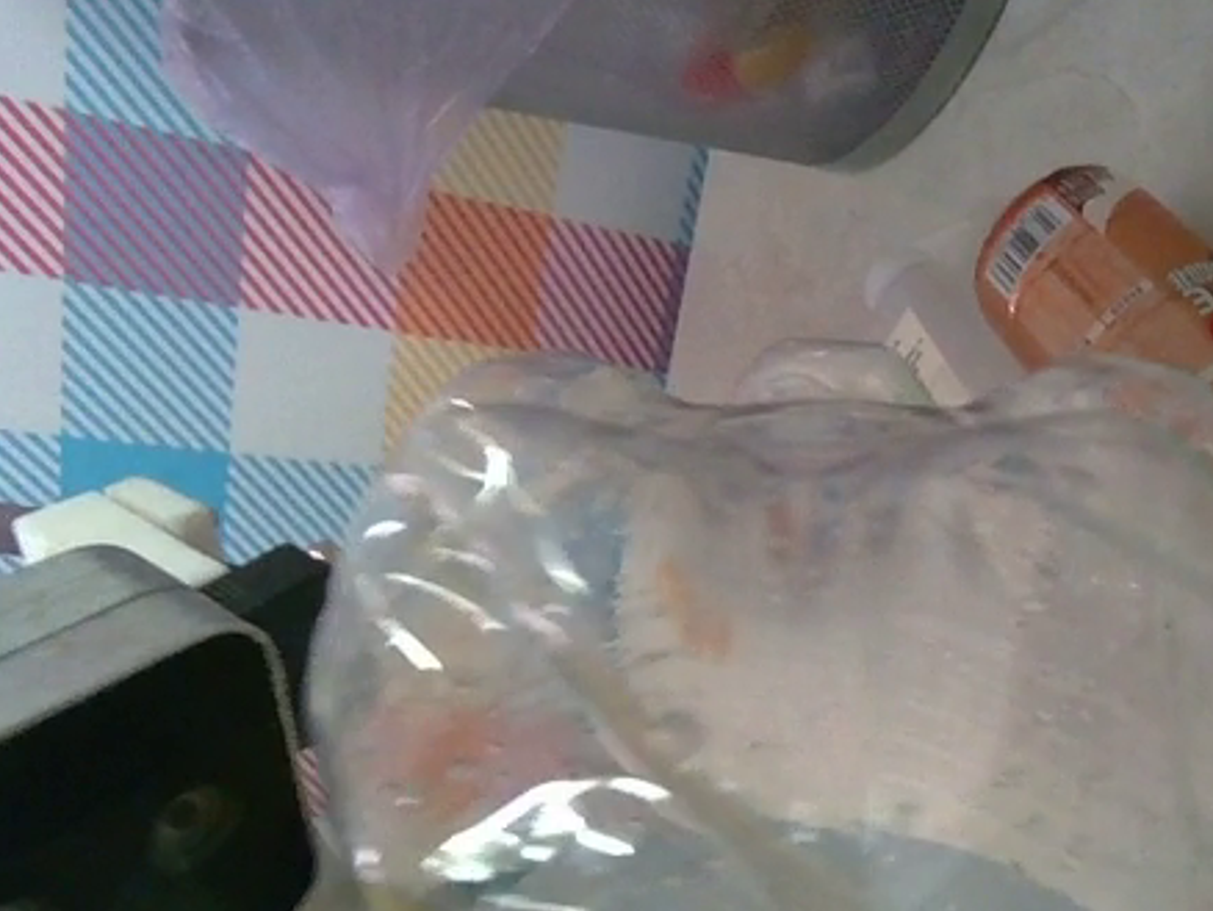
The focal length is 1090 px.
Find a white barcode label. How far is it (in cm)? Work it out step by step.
Position in the image: (1045, 220)
Opposite edges: (995, 285), (1059, 202)
Size in the image = √((1059 - 995)² + (285 - 202)²) = 105 px
True size ≈ 2.8 cm
Distance from the camera = focal length · true size / size in the image = 1090 · 2.8 / 105 = 29.1 cm
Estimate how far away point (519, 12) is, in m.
0.372
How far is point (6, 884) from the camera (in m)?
0.091
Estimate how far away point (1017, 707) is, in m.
0.072
